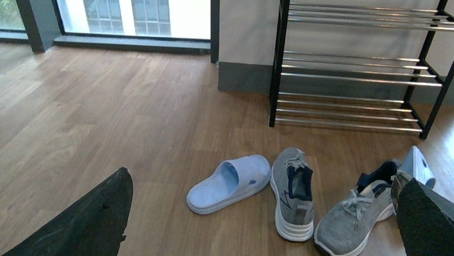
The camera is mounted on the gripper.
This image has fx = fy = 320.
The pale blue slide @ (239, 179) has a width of 0.092m.
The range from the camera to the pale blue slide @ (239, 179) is 0.720m.
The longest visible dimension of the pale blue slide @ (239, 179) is 0.212m.
